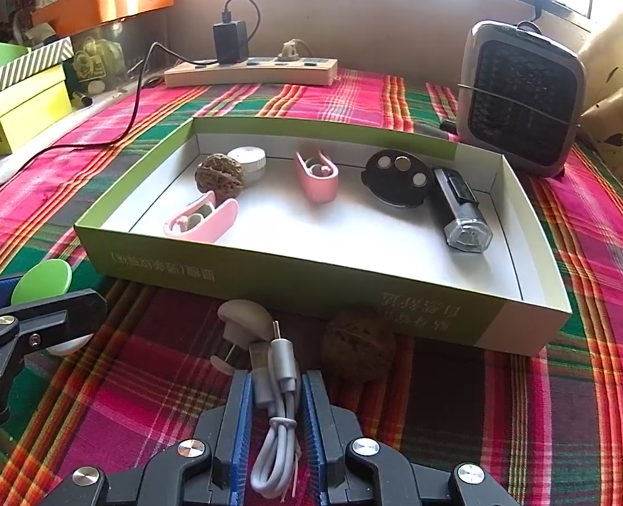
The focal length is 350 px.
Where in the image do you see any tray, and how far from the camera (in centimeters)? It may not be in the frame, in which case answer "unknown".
(276, 277), 14cm
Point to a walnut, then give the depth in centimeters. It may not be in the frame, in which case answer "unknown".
(358, 345), 12cm
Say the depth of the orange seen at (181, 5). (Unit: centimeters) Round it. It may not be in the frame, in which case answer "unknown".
unknown
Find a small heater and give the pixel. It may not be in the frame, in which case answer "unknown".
(523, 97)
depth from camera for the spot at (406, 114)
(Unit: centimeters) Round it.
Around 36cm.
